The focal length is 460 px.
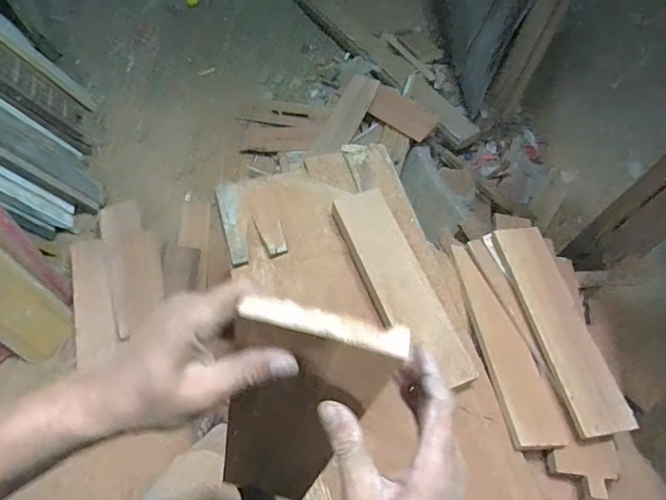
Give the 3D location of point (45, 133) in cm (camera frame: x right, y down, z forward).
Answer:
(-102.6, -41.5, 163.8)

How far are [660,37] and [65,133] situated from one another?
2.347 meters

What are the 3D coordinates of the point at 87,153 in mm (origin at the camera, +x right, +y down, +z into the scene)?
(-967, -380, 1808)

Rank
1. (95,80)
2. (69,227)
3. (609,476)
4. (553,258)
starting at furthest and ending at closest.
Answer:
1. (95,80)
2. (69,227)
3. (553,258)
4. (609,476)

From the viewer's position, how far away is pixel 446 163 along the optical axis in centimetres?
175.2

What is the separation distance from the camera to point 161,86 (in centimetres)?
200.7

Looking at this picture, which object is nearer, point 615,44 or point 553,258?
point 553,258

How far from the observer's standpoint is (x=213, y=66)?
211.2 cm

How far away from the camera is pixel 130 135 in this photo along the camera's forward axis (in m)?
1.869

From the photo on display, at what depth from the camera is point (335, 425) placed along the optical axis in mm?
303

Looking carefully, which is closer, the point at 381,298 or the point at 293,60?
the point at 381,298

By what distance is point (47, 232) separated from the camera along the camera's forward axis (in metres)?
1.618

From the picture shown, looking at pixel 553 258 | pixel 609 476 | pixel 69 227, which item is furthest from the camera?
pixel 69 227

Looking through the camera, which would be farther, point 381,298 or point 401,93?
point 401,93

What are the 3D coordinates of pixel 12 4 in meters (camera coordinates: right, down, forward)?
(-1.310, -1.003, 1.876)

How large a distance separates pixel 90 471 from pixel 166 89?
1.500 meters

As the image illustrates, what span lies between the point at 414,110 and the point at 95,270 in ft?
4.142

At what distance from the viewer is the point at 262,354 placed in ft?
0.952

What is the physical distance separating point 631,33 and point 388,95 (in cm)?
109.6

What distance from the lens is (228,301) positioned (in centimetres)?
28.5

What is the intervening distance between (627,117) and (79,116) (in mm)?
2168

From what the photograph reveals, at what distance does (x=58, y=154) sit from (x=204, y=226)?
58.1 centimetres

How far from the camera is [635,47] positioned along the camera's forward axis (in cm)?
190.5
